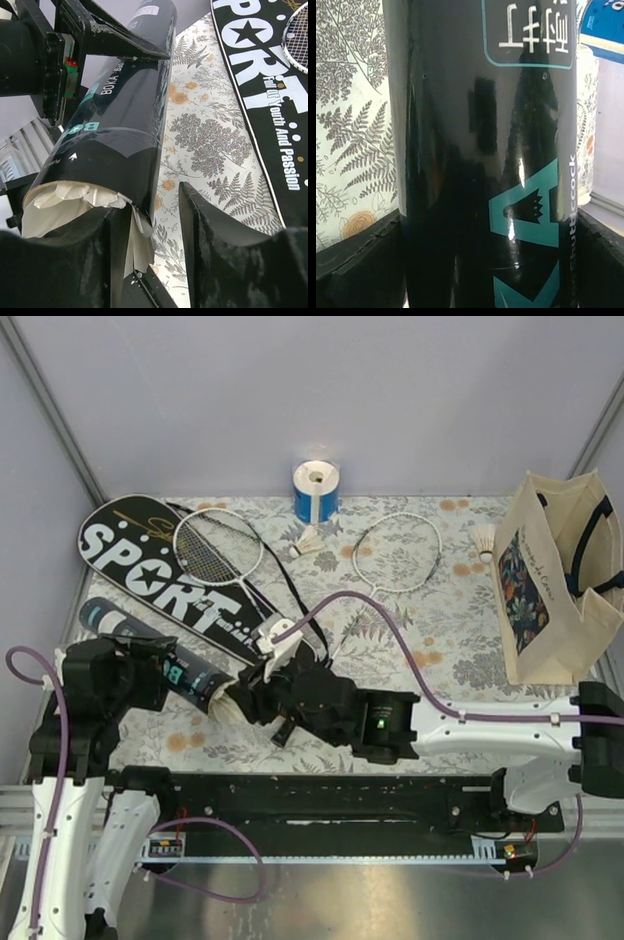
From the end effector fingertips to the tube at [486, 173] it is 55 millimeters.
